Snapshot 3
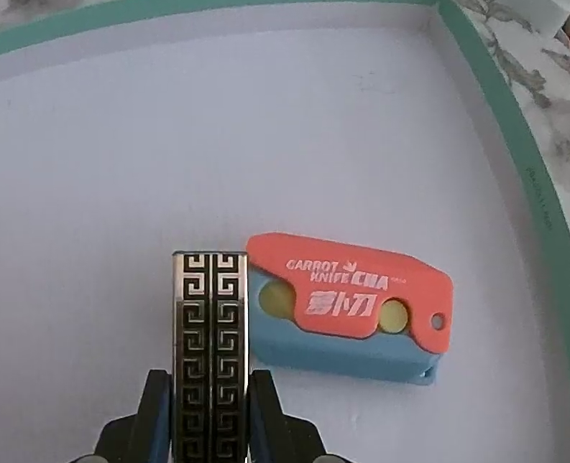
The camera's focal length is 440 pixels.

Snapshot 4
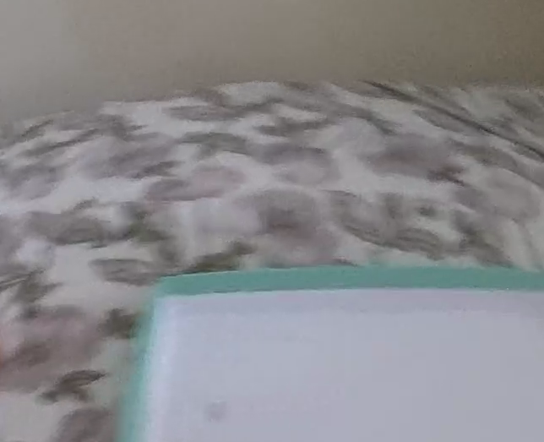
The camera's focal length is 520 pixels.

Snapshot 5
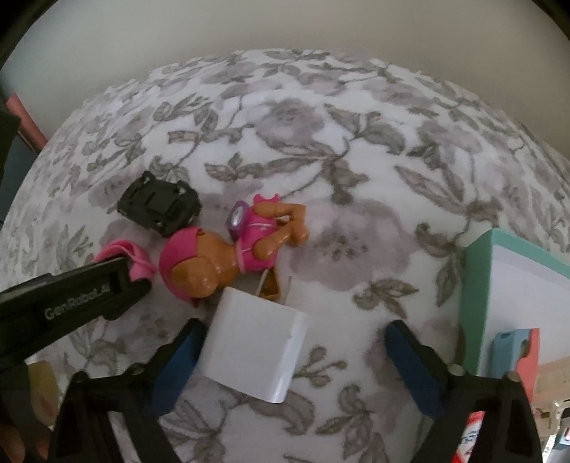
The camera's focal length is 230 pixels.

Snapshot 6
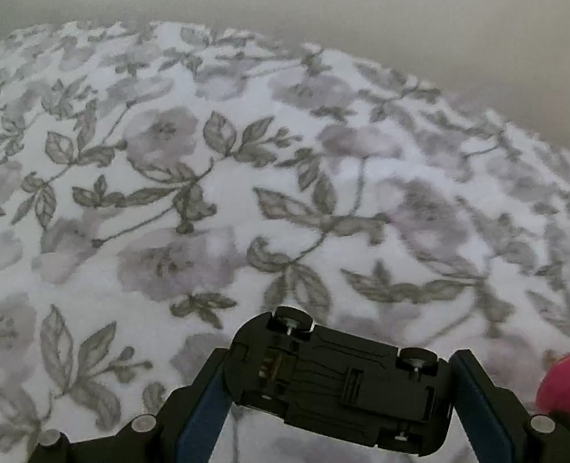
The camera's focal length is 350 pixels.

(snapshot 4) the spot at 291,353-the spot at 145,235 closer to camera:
The spot at 291,353.
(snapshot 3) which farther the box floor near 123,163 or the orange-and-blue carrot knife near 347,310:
The box floor.
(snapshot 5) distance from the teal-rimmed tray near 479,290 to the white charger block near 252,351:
117 mm.
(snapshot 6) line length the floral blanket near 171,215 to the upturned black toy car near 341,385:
166 mm.
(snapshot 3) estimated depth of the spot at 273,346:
131 mm.
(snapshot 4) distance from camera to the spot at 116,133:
447 mm.
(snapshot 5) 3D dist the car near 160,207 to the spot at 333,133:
136 mm.
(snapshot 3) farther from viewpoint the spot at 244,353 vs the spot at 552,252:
The spot at 552,252.
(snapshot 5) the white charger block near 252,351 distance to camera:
86 mm.
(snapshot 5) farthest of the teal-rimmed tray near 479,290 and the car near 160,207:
The car.
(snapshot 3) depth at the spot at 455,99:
201 mm.
